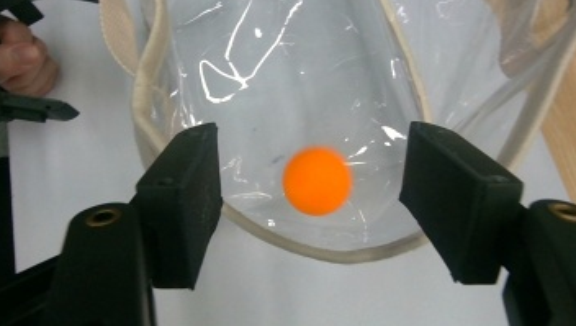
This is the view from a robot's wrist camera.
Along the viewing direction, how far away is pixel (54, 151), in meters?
0.338
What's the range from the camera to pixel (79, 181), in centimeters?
33.1
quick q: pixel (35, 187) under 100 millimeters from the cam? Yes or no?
no
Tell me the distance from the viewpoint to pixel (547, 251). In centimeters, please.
6.2
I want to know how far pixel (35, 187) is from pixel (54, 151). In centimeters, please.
3.7
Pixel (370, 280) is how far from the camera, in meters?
0.306
